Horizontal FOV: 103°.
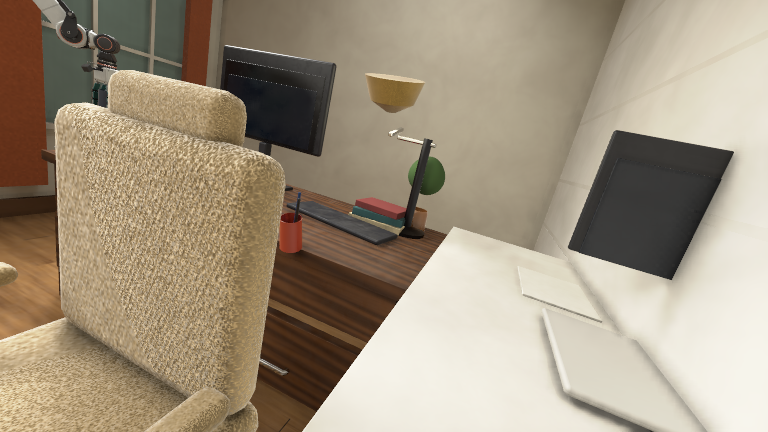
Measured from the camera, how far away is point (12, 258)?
1.795m

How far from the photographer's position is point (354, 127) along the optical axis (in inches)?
116.67

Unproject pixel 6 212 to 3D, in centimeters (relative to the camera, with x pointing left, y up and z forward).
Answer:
(271.0, 2.5, 221.4)

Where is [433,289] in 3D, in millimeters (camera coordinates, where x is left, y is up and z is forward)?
(-136, -202, 848)

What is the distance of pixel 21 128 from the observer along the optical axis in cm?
210.3

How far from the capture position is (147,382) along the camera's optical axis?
603 mm

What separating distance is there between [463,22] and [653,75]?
1.716 metres

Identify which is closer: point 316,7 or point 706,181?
point 706,181

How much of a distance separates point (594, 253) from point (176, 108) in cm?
93.3

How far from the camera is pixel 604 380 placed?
0.578 m

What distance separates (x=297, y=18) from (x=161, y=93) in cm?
304.6

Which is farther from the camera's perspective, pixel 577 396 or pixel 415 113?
pixel 415 113

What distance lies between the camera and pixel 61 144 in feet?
1.917

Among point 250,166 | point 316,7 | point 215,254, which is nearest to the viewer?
point 250,166

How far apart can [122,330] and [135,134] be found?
1.271 feet

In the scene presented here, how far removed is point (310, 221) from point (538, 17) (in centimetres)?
234.8

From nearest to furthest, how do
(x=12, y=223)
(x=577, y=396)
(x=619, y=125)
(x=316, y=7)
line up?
1. (x=577, y=396)
2. (x=619, y=125)
3. (x=12, y=223)
4. (x=316, y=7)

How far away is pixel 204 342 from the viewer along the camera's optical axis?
530 millimetres

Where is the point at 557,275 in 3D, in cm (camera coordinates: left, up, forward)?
(-68.7, -23.6, 122.2)

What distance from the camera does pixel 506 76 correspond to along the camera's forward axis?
2449 mm

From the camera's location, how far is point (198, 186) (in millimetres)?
478

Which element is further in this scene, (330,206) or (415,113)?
(415,113)

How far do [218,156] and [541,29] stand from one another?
8.813 ft
